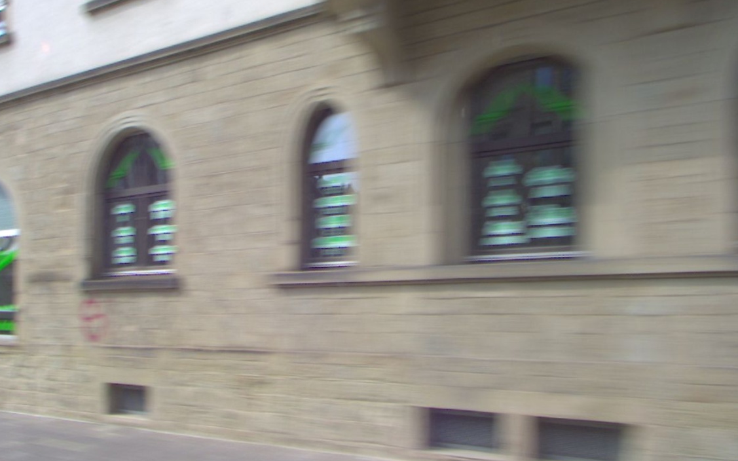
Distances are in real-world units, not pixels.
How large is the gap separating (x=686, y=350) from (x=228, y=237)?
15.3 ft

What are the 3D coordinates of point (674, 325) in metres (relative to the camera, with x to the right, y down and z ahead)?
(2.42, 0.75, 5.46)

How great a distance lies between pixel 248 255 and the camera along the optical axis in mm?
7241

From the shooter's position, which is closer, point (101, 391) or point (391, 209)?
point (391, 209)

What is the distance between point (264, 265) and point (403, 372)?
198 cm

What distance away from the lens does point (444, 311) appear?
6230 millimetres

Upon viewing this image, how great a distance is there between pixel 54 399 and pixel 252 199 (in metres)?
4.15

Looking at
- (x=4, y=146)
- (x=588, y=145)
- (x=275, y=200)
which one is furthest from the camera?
(x=4, y=146)

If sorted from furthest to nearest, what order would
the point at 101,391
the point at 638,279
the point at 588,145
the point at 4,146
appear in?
the point at 4,146 > the point at 101,391 > the point at 588,145 > the point at 638,279

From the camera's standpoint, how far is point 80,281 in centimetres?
832

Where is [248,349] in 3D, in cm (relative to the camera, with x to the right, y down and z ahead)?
(-136, 129, 710)

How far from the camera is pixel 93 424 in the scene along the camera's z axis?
25.9 feet

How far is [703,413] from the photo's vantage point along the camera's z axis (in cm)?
526

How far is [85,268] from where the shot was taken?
8.35m

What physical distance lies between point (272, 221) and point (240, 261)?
0.60m

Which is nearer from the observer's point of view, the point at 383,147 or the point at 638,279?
the point at 638,279

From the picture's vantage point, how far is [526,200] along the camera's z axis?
10.4m

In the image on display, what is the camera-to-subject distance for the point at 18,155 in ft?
30.1

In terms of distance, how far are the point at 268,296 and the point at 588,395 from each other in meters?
3.37

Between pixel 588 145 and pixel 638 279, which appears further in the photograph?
pixel 588 145

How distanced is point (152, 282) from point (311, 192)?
2.31 metres

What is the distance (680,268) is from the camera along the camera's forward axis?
17.8ft

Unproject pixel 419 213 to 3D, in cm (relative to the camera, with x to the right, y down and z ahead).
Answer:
(47, -15, 644)
